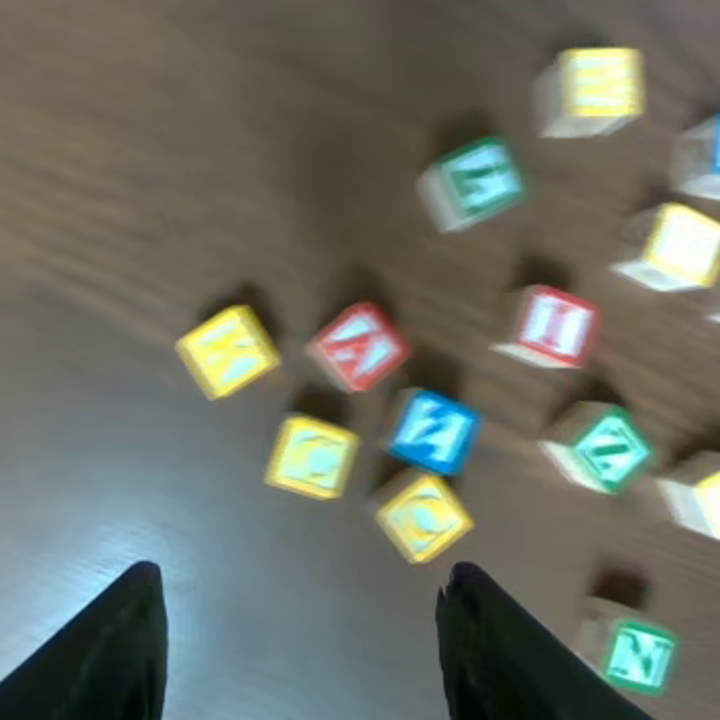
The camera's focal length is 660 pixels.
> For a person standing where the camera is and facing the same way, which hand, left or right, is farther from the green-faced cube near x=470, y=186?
left
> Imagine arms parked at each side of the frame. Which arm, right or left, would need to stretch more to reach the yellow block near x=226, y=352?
right
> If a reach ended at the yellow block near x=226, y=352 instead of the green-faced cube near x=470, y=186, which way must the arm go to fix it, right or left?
right
